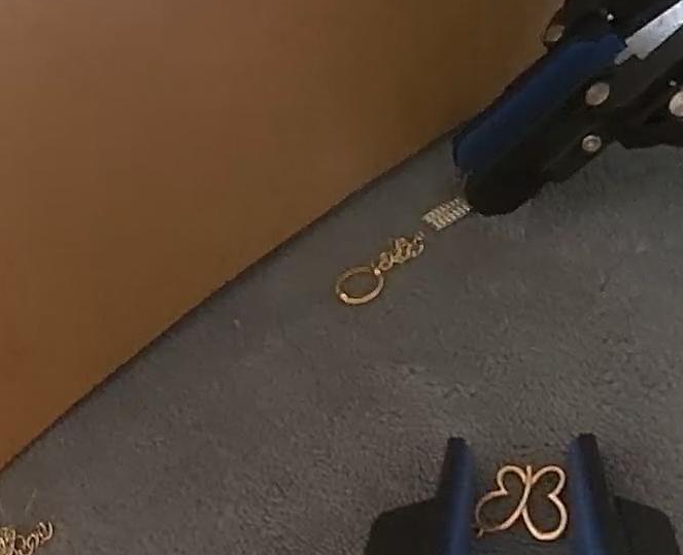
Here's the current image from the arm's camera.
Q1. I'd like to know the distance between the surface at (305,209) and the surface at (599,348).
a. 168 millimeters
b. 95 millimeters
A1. b

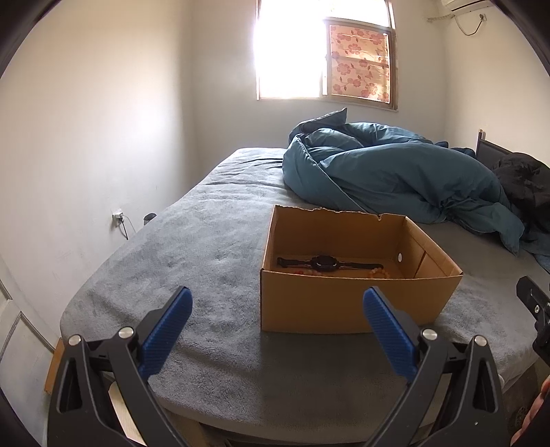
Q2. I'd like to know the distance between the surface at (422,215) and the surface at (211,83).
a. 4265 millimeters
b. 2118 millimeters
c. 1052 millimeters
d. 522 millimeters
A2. b

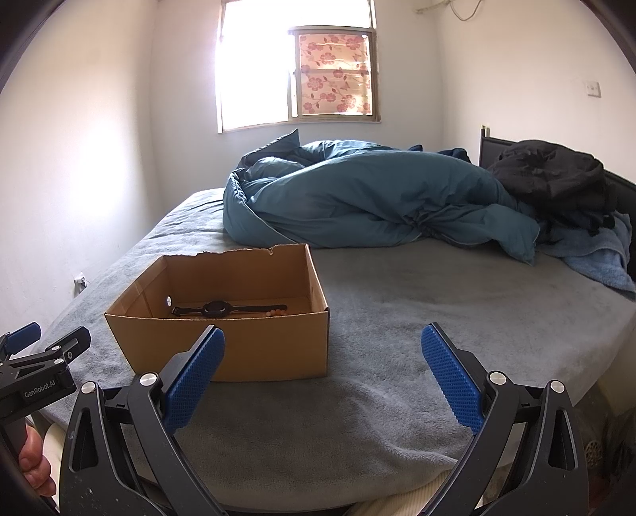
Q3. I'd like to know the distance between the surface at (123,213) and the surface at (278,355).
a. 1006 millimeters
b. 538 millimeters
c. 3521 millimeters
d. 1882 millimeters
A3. d

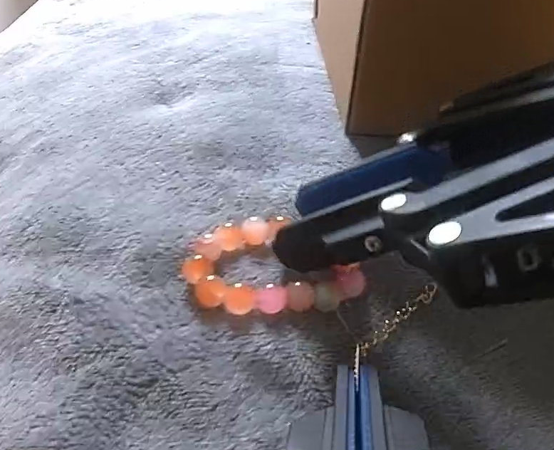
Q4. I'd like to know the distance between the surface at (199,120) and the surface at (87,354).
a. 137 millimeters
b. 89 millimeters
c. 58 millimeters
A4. a

